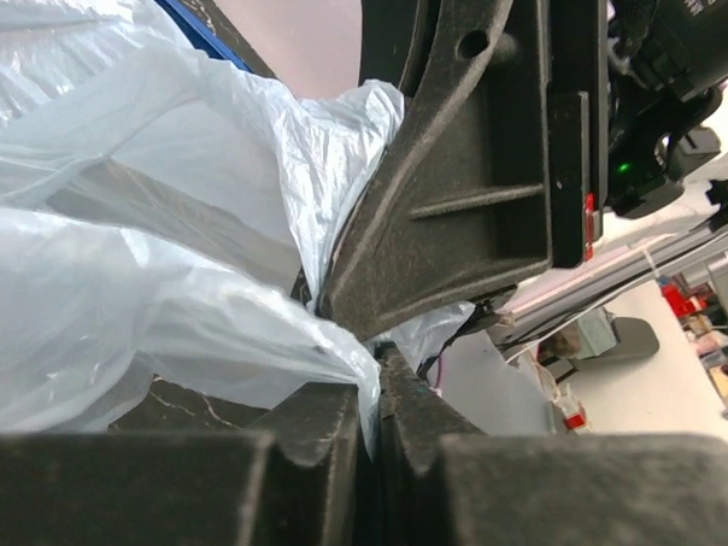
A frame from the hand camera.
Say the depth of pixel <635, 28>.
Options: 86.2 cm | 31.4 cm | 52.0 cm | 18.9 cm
18.9 cm
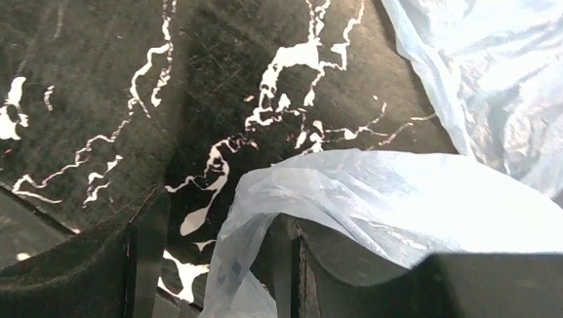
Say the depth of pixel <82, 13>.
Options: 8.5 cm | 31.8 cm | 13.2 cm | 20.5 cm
13.2 cm
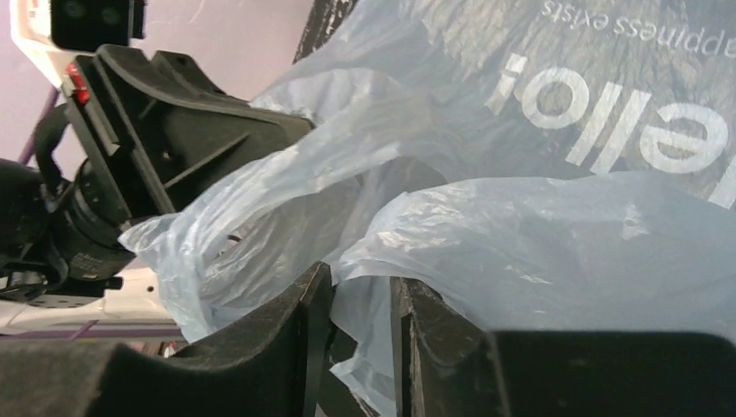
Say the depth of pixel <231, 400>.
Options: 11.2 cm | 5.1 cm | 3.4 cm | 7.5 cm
5.1 cm
